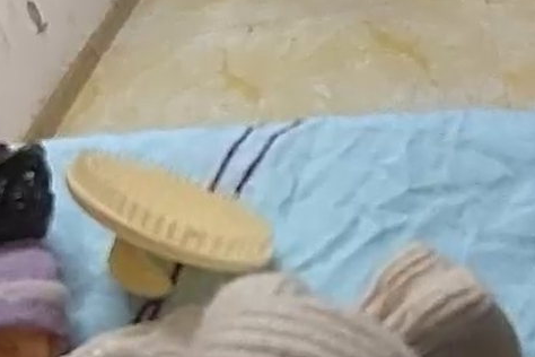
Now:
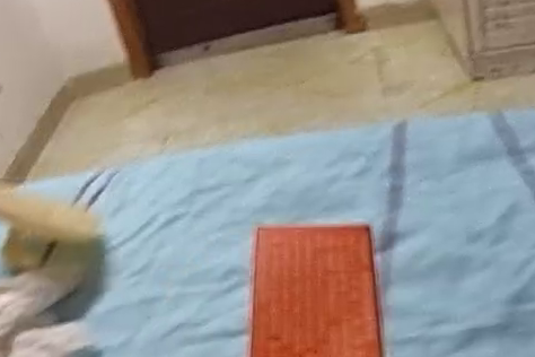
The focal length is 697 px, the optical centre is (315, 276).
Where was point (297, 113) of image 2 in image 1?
[394, 12]
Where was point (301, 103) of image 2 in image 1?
[399, 1]
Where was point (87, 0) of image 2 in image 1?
out of view
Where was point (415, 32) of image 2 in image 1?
out of view
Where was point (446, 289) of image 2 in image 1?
out of view
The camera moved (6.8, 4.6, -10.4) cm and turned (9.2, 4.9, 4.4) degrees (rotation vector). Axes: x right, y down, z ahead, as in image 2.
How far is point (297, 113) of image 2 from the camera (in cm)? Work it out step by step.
In image 1: (394, 12)
Lens distortion: too large to triangulate
Depth ≈ 206.3 cm
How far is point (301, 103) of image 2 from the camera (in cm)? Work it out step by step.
In image 1: (399, 1)
Lens distortion: too large to triangulate
Depth ≈ 211.4 cm
